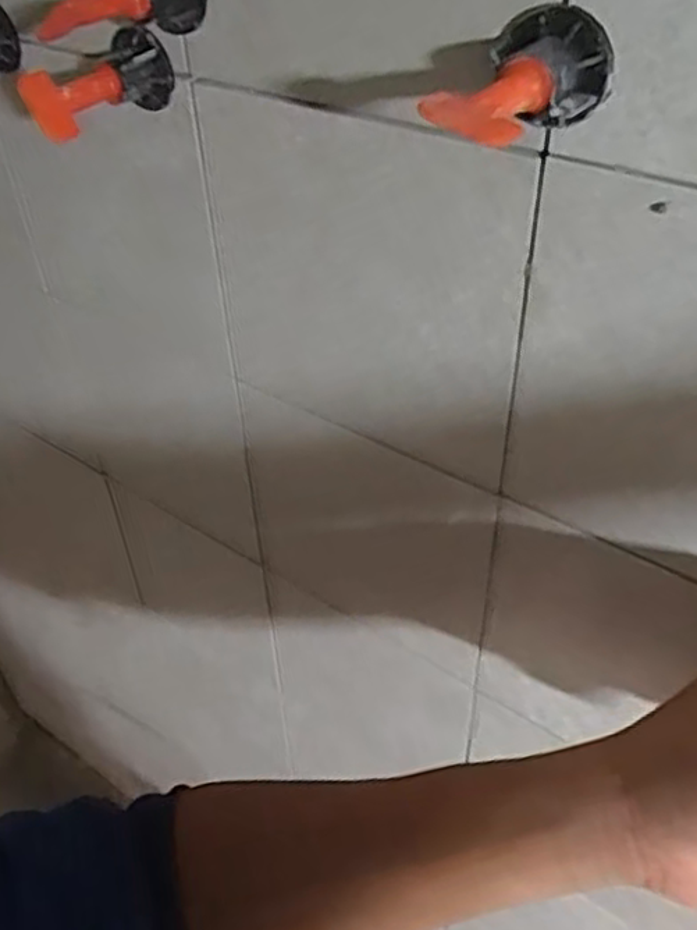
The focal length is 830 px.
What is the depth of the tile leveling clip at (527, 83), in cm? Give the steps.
Endpoints: (454, 134), (590, 13)
Actual size ≈ 4.7 cm
Apparent size = √((590 - 454)² + (134 - 13)²) = 182 px
Depth = focal length × actual size / apparent size = 830 × 4.7 / 182 = 21.4 cm
